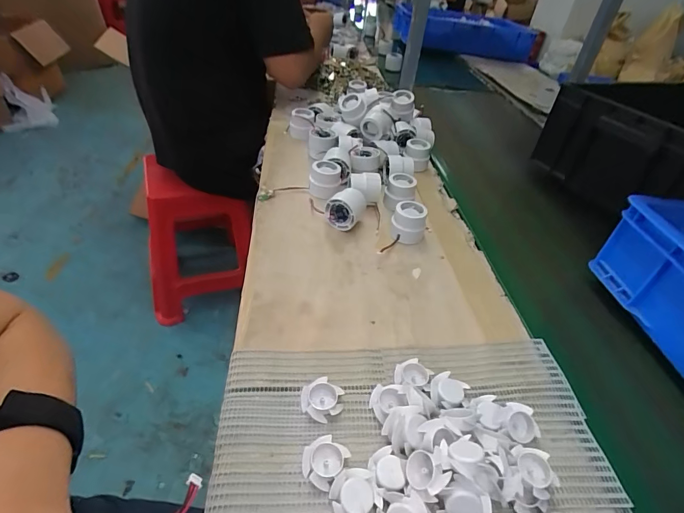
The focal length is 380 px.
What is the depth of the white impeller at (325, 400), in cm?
36.8
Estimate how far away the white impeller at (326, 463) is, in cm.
32.7
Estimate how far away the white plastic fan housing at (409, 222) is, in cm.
59.3
